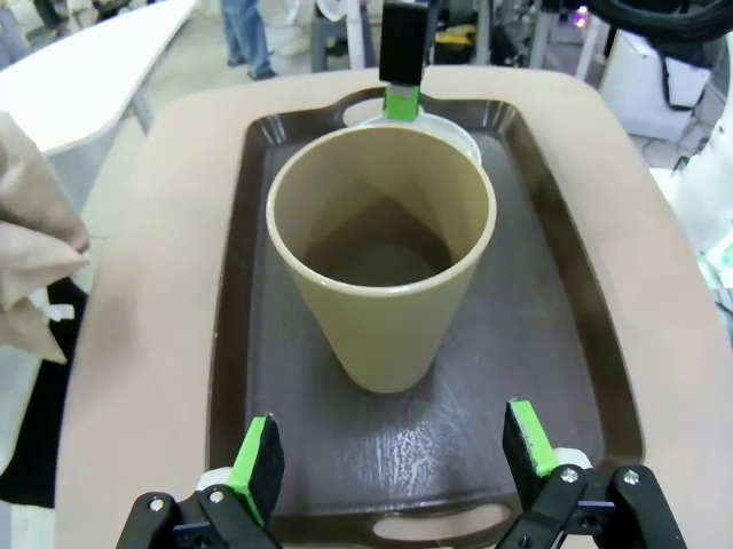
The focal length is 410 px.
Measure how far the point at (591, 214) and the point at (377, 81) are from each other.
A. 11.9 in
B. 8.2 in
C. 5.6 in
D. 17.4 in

A. 11.9 in

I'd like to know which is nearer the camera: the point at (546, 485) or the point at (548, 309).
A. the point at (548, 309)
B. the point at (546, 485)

B. the point at (546, 485)

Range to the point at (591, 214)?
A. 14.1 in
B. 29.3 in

A. 14.1 in

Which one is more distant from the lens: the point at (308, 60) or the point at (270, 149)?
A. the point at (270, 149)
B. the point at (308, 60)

B. the point at (308, 60)

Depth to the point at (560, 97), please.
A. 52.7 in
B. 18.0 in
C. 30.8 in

B. 18.0 in

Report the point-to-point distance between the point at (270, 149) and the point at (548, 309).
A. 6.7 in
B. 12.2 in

B. 12.2 in

